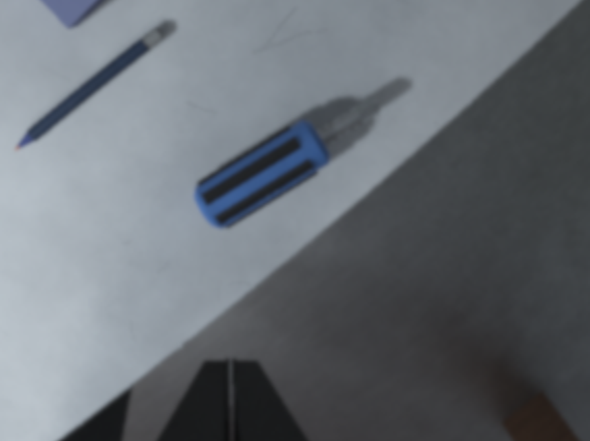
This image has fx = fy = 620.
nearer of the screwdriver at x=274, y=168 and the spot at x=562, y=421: The screwdriver at x=274, y=168
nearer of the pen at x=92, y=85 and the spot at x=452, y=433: The pen at x=92, y=85
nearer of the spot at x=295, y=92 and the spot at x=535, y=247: The spot at x=295, y=92
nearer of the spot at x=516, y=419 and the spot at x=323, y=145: The spot at x=323, y=145
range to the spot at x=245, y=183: 29.5 cm
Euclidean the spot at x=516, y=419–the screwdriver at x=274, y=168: 144.1 cm
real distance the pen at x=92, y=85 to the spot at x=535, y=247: 124.2 cm
